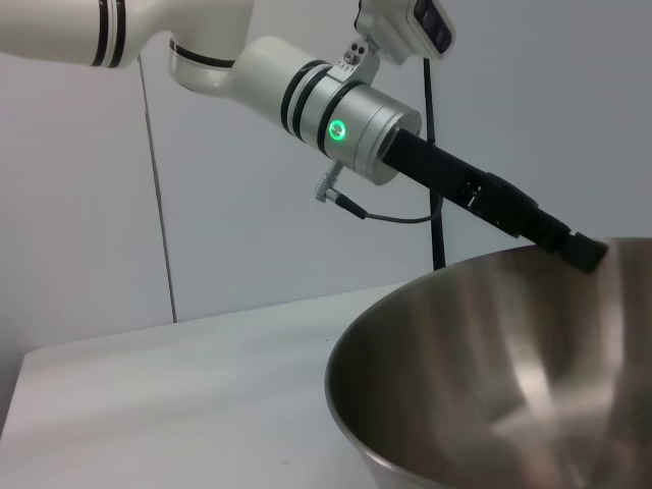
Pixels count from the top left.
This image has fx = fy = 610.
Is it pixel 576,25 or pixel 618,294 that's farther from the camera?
Pixel 576,25

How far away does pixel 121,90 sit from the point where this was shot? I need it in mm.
~745 mm

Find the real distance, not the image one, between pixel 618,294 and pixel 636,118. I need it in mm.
~280 mm

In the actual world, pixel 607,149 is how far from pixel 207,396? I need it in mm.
~493 mm

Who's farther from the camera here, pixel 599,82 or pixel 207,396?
Pixel 599,82

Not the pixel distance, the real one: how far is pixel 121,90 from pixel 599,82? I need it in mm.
~543 mm

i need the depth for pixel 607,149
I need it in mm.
~677 mm

